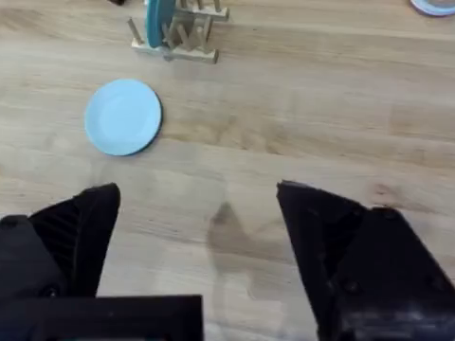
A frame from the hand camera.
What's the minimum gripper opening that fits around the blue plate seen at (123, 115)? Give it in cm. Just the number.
11.6

